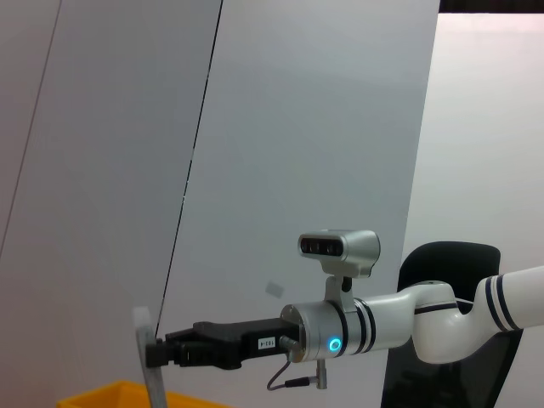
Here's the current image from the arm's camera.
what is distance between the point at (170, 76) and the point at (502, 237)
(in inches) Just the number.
75.8

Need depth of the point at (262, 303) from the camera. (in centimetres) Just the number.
90.2

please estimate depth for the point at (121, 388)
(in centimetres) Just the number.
66.5

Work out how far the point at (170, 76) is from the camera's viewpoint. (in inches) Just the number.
33.6

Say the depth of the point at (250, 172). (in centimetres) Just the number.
93.7

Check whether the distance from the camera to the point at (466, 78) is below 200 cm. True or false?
false

